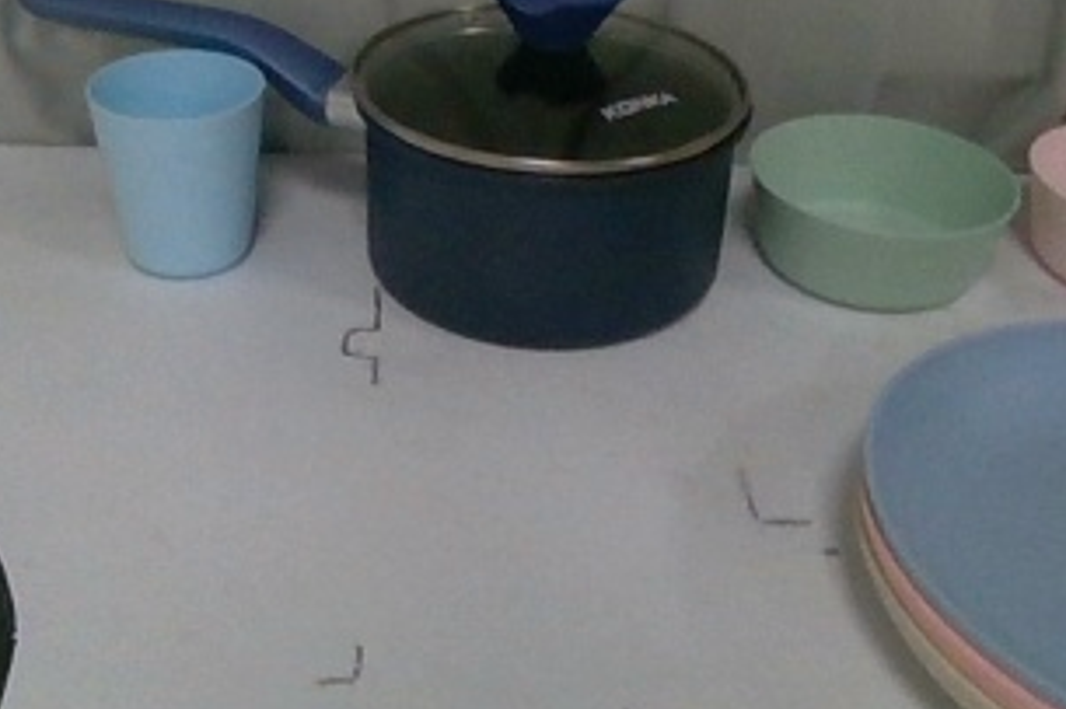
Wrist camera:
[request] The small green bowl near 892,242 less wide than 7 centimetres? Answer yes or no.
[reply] no
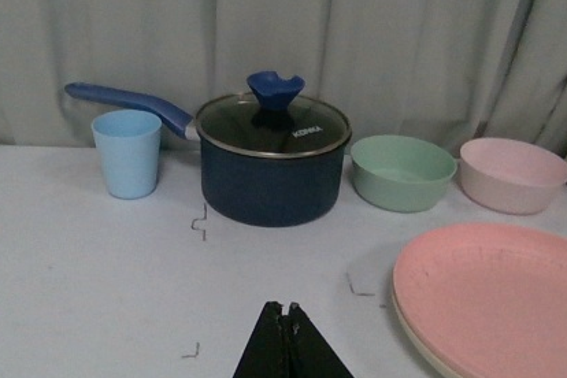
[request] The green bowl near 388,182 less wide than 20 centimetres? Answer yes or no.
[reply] yes
